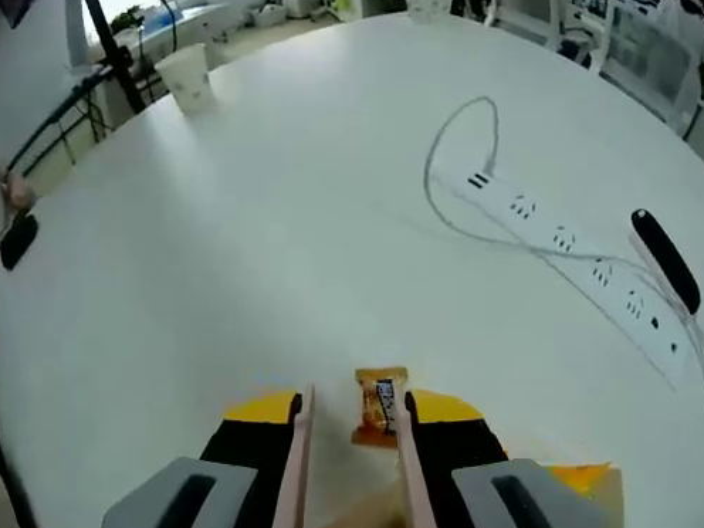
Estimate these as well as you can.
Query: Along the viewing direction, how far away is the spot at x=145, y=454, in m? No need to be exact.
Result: 0.13 m
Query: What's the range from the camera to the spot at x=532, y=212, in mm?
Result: 208 mm
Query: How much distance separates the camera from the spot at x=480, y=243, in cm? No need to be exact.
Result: 20 cm
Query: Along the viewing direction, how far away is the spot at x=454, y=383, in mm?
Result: 150 mm
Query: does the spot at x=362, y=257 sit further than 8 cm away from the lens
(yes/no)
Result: yes
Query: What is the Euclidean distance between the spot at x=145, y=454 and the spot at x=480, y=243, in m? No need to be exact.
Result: 0.27 m
